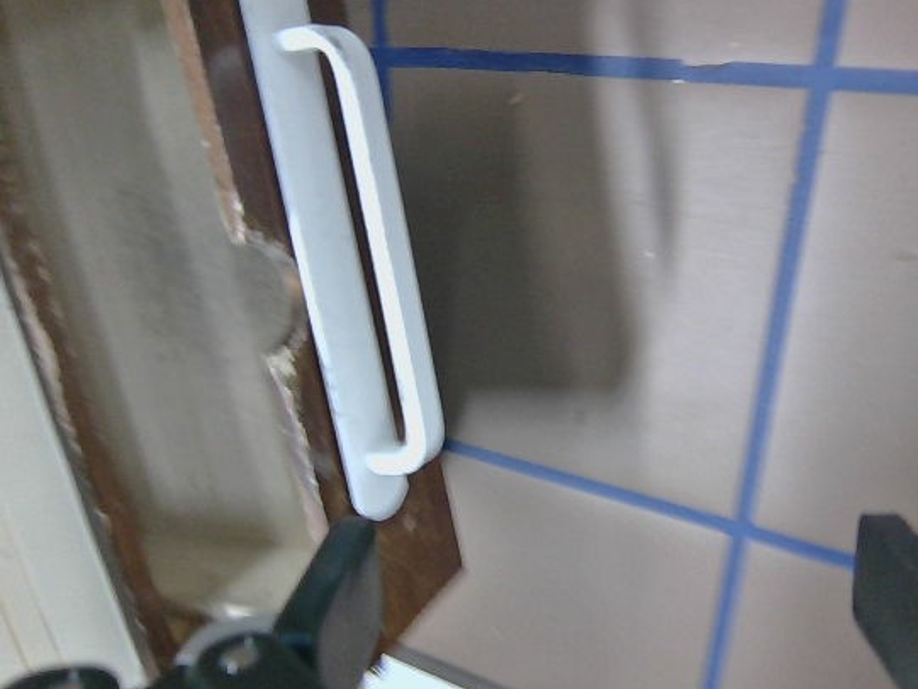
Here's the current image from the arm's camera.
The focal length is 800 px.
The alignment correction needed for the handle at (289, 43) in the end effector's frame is 10.5 centimeters to the left and 11.3 centimeters up.
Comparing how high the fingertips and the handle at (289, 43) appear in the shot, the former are lower.
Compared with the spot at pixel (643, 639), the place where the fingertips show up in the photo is higher.
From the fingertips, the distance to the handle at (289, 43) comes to 20.4 centimeters.
